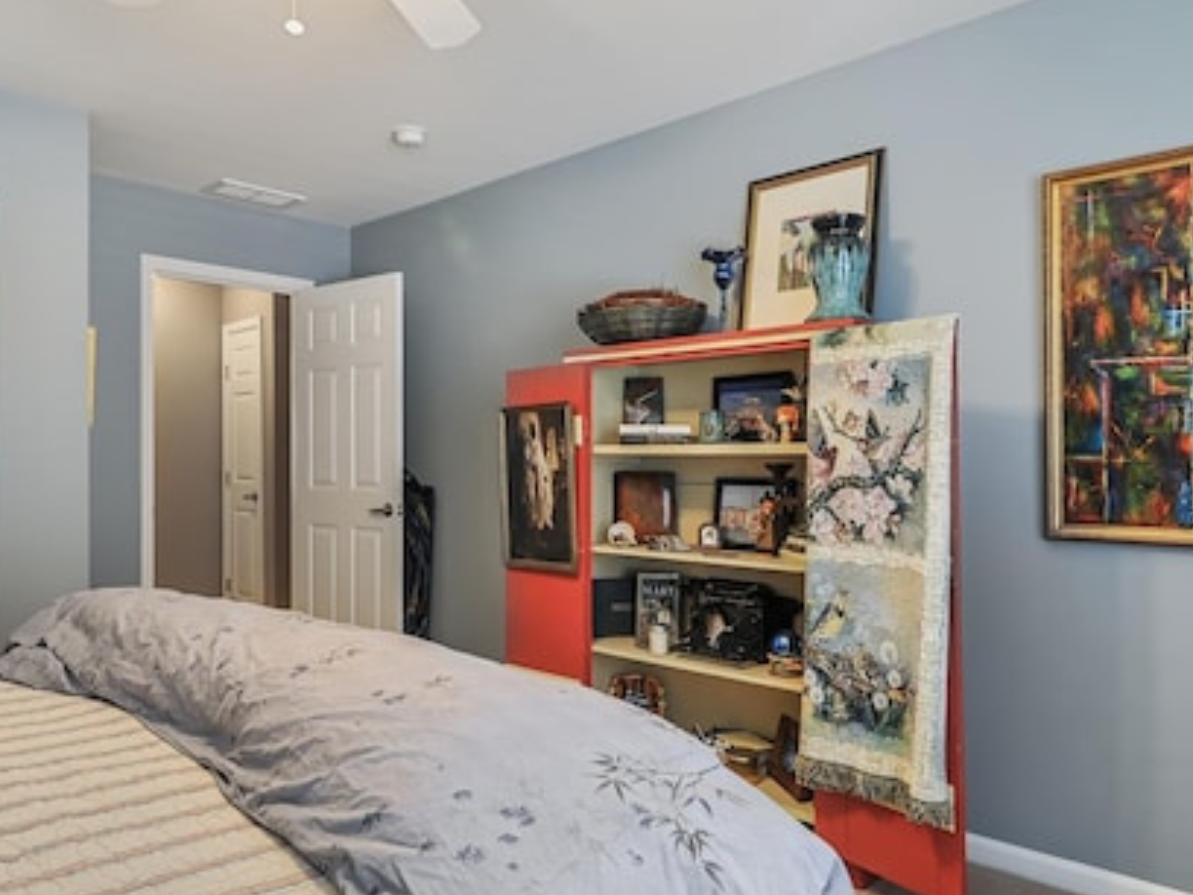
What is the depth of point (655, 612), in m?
3.408
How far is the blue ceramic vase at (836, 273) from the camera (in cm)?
284.6
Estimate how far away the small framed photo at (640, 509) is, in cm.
354.3
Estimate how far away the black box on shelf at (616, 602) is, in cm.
351.6
